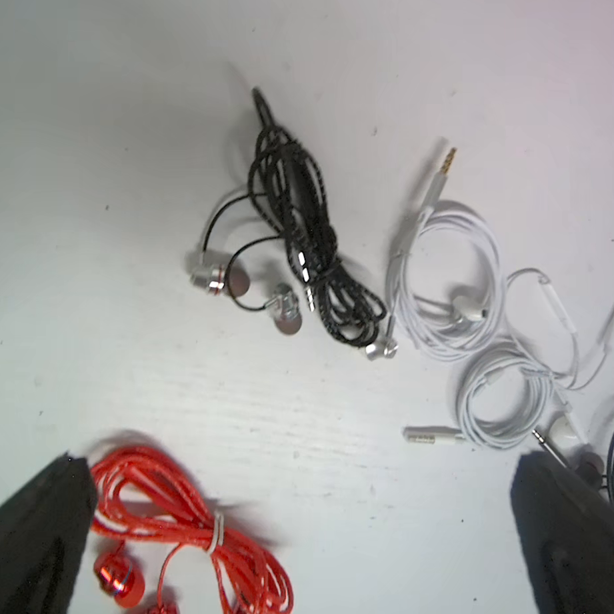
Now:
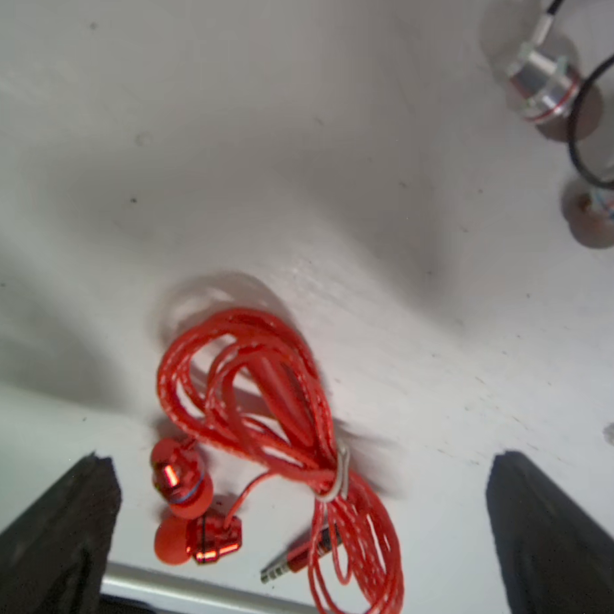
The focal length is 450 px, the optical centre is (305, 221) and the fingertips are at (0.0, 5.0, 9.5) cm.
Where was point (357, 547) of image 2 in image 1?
[246, 582]
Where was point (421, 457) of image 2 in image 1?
[285, 505]
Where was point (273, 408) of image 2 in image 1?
[160, 505]
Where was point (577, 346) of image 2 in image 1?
[338, 388]
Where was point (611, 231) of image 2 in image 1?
[290, 323]
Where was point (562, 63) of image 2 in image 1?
[211, 267]
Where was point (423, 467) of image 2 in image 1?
[290, 511]
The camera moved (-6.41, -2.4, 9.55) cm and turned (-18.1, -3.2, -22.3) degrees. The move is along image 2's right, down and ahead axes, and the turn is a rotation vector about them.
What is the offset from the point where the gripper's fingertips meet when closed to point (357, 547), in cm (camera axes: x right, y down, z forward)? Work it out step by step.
Same point in image 1: (246, 582)
Lens distortion: small
Corrected for the turn = (246, 582) rotated by (18.1, 3.2, 22.3) degrees = (193, 357)
Shift in y = 357 - 547 = -190 px
Pixels from centre = 357 - 221 = 136 px
Depth = (focal length * move down - pixels from centre * move ahead) / shift = (450 * (-2.4) - 136 * 9.55) / (-190) = (-1080 - 1298.8) / (-190) = -2378.8 / (-190) = 12.5 cm
Right of the camera ≈ 1.4 cm
Down from the camera ≈ 8.5 cm
Offset = (right, down, depth) - fingertips = (1.4, 8.5, 12.5) - (0.0, 5.0, 9.5) = (1.4, 3.5, 3.0) cm
Between the fingers? no
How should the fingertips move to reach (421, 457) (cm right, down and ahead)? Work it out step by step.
Same point in image 1: (285, 505)
Lens distortion: small
Corrected for the turn = (285, 505) rotated by (18.1, 3.2, 22.3) degrees = (243, 317)
Shift in x = 243 - 421 = -178 px
Pixels from centre = 243 - 305 = -62 px
Depth = (focal length * move right - pixels from centre * move ahead) / shift = (450 * (-6.41) - (-62) * 9.55) / (-178) = (-2884.5 - (-592.1)) / (-178) = -2292.4 / (-178) = 12.9 cm
Right of the camera ≈ 3.3 cm
Down from the camera ≈ 6.4 cm
Offset = (right, down, depth) - fingertips = (3.3, 6.4, 12.9) - (0.0, 5.0, 9.5) = (3.3, 1.4, 3.4) cm
Between the fingers? no
